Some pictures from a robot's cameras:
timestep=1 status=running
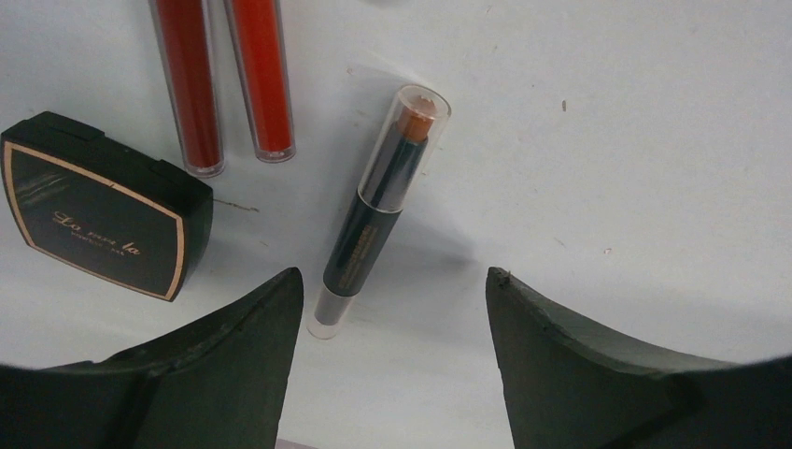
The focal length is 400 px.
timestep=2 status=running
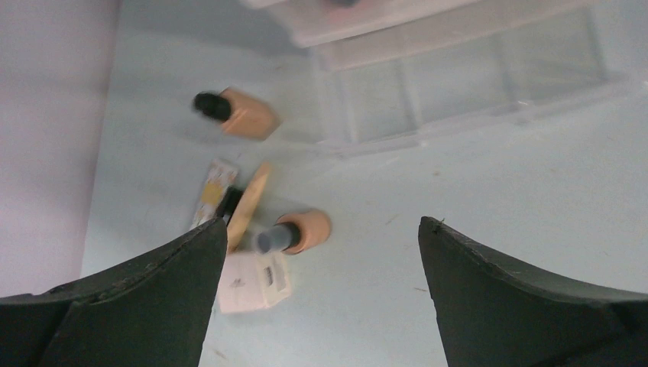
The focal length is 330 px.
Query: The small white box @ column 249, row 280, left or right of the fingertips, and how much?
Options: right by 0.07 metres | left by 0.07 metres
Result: left by 0.07 metres
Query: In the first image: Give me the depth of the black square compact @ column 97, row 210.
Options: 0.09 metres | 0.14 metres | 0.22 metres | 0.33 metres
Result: 0.14 metres
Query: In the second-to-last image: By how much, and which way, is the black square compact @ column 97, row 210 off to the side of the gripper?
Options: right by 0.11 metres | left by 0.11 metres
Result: left by 0.11 metres
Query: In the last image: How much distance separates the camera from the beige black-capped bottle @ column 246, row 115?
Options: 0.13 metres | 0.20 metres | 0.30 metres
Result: 0.30 metres
